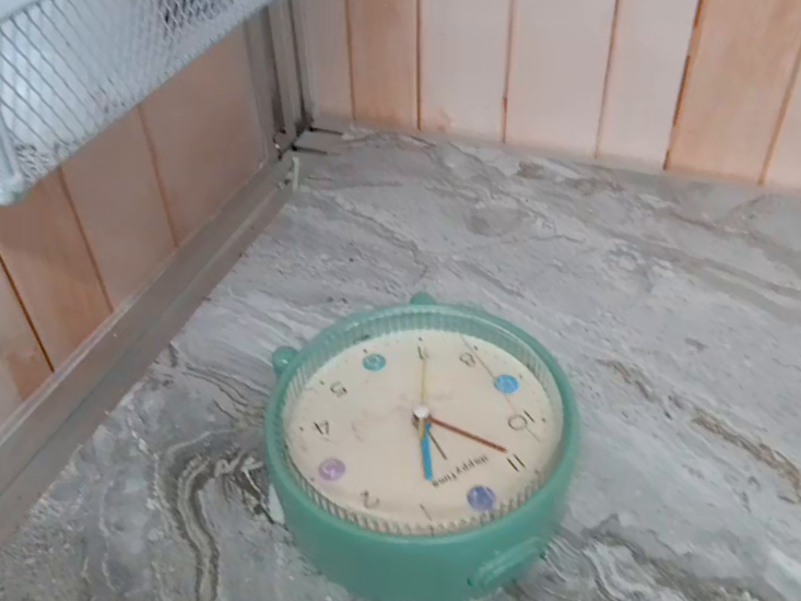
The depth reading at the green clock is 28.0 centimeters.
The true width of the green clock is 11.5 centimeters.
